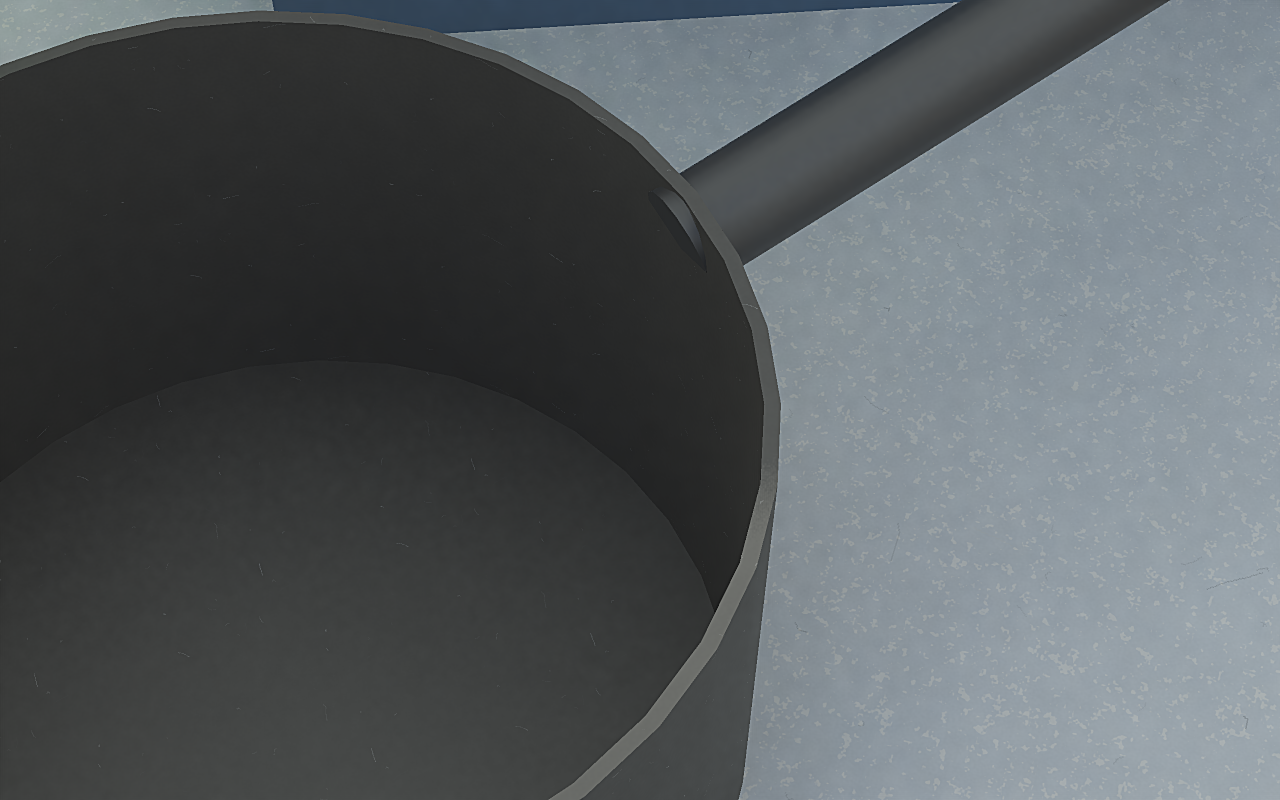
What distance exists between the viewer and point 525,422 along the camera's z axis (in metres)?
0.58

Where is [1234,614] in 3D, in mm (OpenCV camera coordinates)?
(132, 48, 553)

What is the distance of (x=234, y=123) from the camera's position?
52.4 cm

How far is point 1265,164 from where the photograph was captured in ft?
2.06

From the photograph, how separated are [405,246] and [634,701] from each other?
11.2 centimetres

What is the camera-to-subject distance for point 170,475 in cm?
57.1

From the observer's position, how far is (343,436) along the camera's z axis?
57.7 cm

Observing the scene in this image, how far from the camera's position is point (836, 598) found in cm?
55.6

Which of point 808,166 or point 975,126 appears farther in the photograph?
point 975,126

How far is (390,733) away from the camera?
1.746ft

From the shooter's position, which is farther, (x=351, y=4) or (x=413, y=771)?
(x=351, y=4)

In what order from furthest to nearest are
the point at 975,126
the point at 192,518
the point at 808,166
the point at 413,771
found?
the point at 975,126
the point at 192,518
the point at 413,771
the point at 808,166

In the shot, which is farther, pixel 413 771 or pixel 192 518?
pixel 192 518

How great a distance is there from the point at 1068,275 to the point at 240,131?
0.682 feet

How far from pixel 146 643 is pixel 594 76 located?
196mm

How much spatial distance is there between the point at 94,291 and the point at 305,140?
62 millimetres

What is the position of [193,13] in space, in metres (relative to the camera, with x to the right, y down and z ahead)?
(-0.119, -0.103, 0.662)

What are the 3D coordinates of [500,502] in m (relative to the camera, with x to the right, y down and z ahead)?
(-0.032, 0.023, 0.566)

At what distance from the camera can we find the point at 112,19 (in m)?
0.66

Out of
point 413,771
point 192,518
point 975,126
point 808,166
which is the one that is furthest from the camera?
point 975,126

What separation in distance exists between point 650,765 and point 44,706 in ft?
0.58

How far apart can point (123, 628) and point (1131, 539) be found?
0.742 feet

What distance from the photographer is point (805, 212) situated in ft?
1.57
